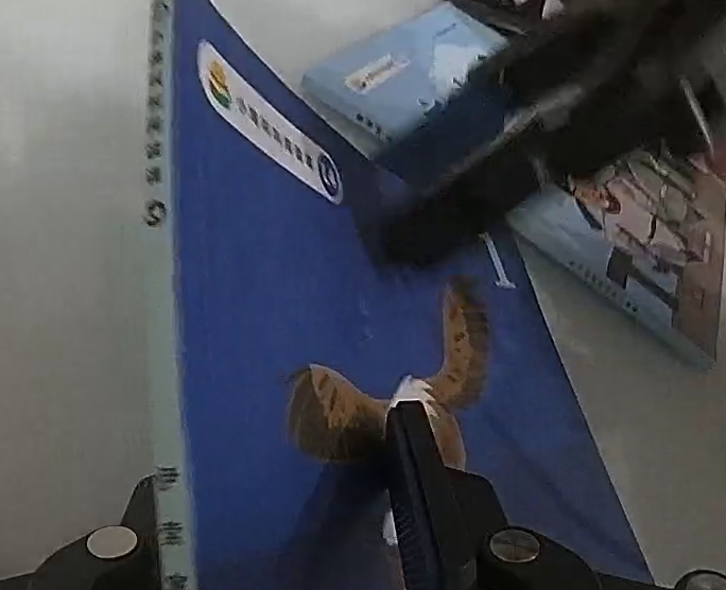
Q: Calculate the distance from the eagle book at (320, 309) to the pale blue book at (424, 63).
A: roughly 9.4 inches
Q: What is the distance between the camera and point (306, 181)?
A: roughly 5.0 inches
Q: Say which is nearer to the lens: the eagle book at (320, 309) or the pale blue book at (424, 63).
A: the eagle book
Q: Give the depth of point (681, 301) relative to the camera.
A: roughly 10.4 inches
